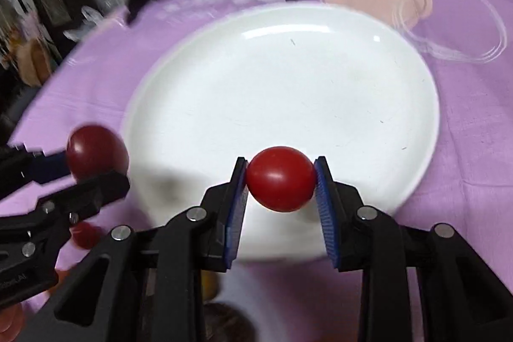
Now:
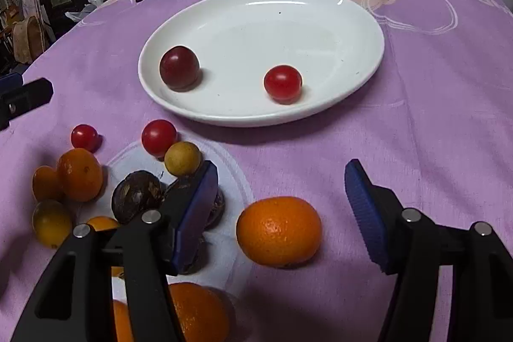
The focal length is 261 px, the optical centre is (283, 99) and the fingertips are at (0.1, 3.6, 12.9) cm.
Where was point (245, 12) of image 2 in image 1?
[251, 45]
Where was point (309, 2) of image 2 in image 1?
[331, 28]
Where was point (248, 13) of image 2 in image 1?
[255, 45]
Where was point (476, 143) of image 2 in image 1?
out of view
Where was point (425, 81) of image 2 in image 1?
[483, 144]
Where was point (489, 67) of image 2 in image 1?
out of view
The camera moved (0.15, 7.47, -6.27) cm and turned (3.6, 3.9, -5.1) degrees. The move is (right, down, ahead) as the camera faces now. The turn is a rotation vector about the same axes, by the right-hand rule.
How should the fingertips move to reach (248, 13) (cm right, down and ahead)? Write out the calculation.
Same point in image 1: (255, 45)
Lens distortion: too large to triangulate
Depth ~ 34.1 cm
Right of the camera ~ -4.7 cm
Down from the camera ~ -11.8 cm
From the fingertips = (right, down, depth) - fingertips = (-4.7, -11.8, 34.1) - (0.1, 3.6, 12.9) = (-4.8, -15.4, 21.2) cm
Is that point where the fingertips would close? no
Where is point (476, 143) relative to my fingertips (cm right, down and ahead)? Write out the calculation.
Same point in image 1: out of view, so can't triangulate
Depth ~ 16.4 cm
Right of the camera ~ 15.5 cm
Down from the camera ~ 3.6 cm
From the fingertips = (right, down, depth) - fingertips = (15.5, 3.6, 16.4) - (0.1, 3.6, 12.9) = (15.4, 0.0, 3.5) cm
Is that point where the fingertips would close? no
